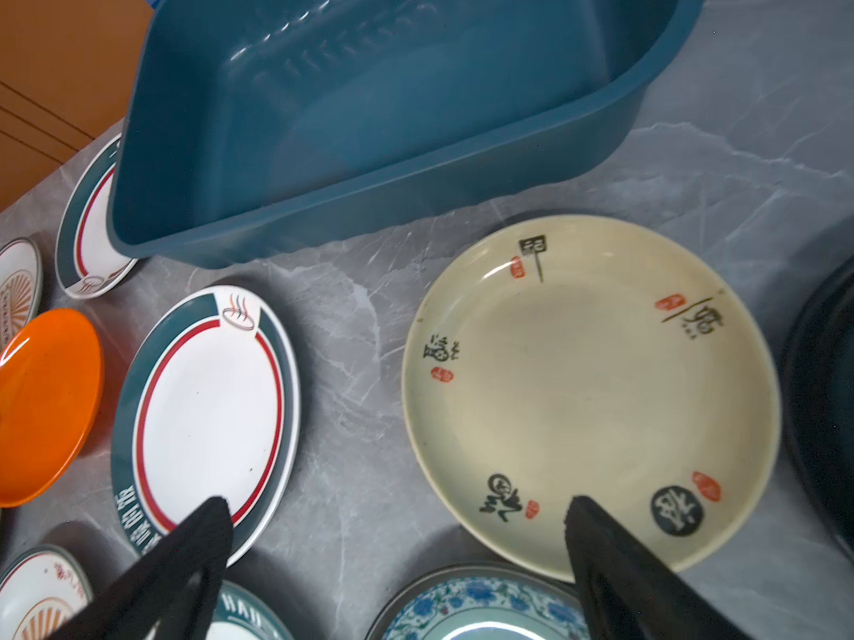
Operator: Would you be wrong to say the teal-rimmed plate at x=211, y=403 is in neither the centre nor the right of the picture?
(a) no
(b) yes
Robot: (a)
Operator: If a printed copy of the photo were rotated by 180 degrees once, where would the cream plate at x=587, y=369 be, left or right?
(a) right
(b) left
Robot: (b)
